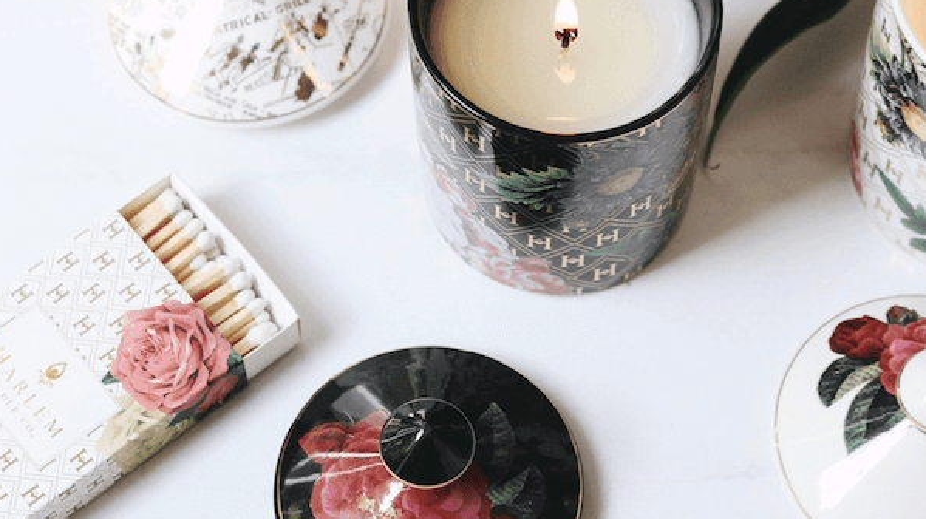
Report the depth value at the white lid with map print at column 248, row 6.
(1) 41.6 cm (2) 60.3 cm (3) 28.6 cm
2
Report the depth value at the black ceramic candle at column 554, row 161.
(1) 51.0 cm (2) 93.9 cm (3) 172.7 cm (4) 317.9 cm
1
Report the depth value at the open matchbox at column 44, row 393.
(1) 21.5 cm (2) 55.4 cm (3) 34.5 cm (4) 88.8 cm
2
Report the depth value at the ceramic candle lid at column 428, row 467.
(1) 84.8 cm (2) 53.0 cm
2
